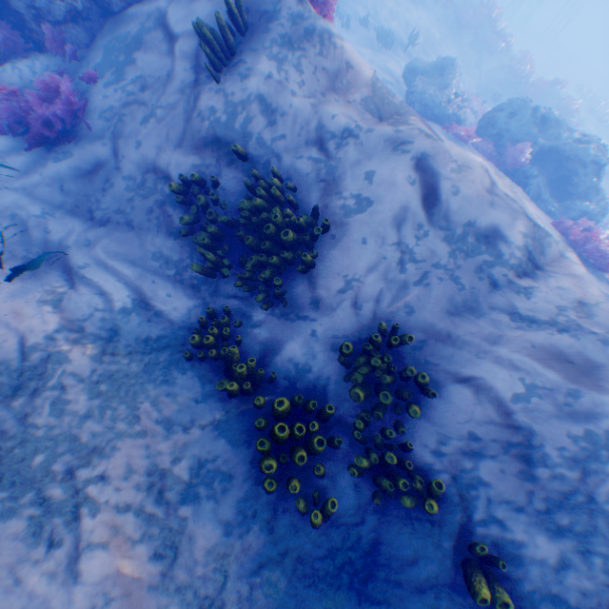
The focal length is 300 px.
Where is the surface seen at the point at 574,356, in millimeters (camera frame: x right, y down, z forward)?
(3423, 658, 3863)

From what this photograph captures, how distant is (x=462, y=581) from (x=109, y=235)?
283 inches

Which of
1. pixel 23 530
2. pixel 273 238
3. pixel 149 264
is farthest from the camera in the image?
pixel 149 264

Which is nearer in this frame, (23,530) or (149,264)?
(23,530)

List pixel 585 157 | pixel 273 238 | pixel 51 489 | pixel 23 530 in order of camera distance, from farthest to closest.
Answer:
pixel 585 157, pixel 273 238, pixel 51 489, pixel 23 530

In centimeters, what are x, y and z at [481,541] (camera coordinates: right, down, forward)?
(197, 264, 339)

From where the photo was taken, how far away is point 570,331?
4.03 meters

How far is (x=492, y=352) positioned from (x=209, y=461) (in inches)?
157

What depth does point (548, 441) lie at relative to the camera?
138 inches

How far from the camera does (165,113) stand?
5.61 meters

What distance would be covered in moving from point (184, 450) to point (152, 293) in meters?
2.65

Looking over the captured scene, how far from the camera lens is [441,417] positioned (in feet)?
13.1

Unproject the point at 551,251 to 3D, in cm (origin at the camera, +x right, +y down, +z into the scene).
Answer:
(404, -86, 498)

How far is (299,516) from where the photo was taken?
3.68 m

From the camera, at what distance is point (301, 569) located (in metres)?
3.46

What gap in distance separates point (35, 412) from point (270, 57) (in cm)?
629

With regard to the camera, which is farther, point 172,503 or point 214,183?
point 214,183

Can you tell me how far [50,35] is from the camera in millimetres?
6277

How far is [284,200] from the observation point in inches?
201

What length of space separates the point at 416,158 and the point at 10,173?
7.35 m

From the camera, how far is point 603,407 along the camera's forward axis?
11.5 ft

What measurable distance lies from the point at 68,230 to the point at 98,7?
500 centimetres

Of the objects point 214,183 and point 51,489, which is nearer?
point 51,489
